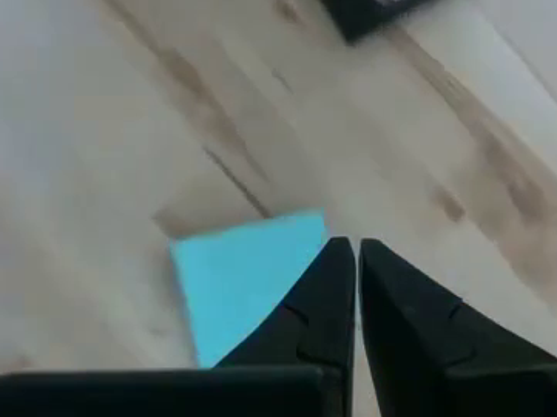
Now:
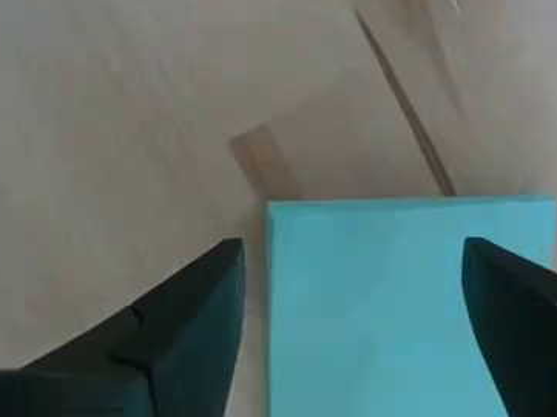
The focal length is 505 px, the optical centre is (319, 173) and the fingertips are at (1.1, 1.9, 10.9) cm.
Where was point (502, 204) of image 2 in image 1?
[293, 219]
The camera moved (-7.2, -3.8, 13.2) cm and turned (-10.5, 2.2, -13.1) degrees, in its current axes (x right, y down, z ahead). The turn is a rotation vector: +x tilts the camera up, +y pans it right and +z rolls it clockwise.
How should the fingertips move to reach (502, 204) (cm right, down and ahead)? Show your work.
Same point in image 1: (293, 219)
Lens distortion: small
Without the rotation = (293, 219) rotated by (10.5, -2.2, 13.1) degrees = (274, 118)
Parallax in x = 274 − 502 = -228 px
Pixels from centre = 274 − 319 = -45 px
Depth = (focal length × move right − pixels from centre × move ahead) ÷ parallax = (505 × (-7.2) − (-45) × 13.2) ÷ (-228) = (-3636 − (-594)) ÷ (-228) = -3042 ÷ (-228) = 13.3 cm
Right of the camera = (x − centre x) × depth ÷ focal length = (502 − 319) × 13.3 ÷ 505 = 4.8 cm
Down from the camera = (y − centre y) × depth ÷ focal length = (204 − 173) × 13.3 ÷ 505 = 0.8 cm
Offset = (right, down, depth) − fingertips = (4.8, 0.8, 13.3) − (1.1, 1.9, 10.9) = (3.7, -1.1, 2.4) cm
Would closing now pinch that exact spot? no
